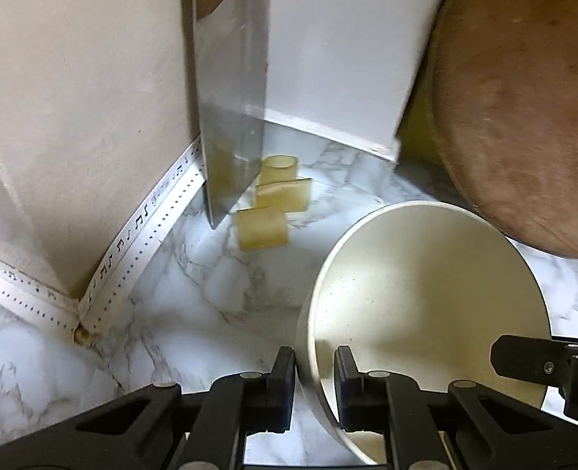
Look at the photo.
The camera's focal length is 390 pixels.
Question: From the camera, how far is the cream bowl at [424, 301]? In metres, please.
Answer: Roughly 0.180 m.

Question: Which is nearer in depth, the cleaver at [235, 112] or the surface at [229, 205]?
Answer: The cleaver at [235, 112] is nearer the lens.

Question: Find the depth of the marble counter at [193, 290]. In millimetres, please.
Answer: It's roughly 295 mm from the lens.

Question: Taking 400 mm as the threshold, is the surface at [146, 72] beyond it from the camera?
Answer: no

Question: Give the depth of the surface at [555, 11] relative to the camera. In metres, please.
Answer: The camera is 0.188 m from the surface at [555, 11].

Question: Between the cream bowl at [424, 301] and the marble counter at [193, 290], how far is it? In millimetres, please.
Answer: Around 180 mm, point to point.

